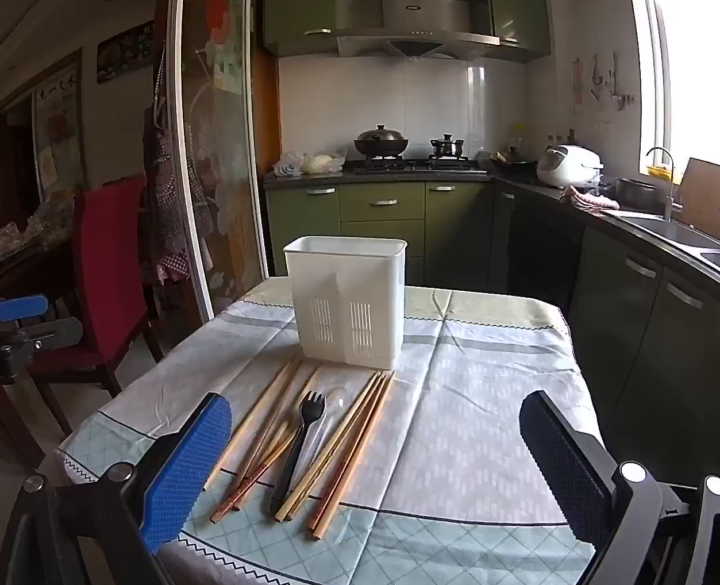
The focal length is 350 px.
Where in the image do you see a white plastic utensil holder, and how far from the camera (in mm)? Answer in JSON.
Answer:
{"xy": [348, 303], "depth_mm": 426}

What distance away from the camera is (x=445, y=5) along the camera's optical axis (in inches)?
70.94

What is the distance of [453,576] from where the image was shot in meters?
0.201

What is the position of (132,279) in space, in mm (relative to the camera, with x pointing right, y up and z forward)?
(-900, 56, 1192)

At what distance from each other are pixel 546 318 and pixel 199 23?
141.6 centimetres

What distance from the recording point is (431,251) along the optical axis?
6.628 feet

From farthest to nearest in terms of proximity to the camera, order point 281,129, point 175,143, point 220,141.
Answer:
point 281,129 → point 220,141 → point 175,143

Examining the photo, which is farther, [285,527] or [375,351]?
[375,351]

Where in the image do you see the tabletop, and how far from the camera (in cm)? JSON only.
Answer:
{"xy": [489, 438], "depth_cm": 33.3}

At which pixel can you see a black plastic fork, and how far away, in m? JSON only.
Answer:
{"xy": [296, 447], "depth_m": 0.334}

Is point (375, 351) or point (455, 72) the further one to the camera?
point (455, 72)

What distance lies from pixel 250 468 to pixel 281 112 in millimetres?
2360

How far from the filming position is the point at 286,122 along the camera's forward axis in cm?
218.9

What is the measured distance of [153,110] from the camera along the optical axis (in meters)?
1.087

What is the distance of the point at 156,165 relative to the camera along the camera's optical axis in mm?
1126

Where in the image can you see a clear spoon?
(338,398)

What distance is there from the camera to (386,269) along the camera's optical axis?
0.391 meters

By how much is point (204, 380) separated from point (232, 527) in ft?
0.781

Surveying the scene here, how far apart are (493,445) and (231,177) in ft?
4.864

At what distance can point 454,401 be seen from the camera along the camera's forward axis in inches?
15.41

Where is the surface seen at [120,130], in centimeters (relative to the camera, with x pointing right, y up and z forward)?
(-191.4, 130.2, 213.3)
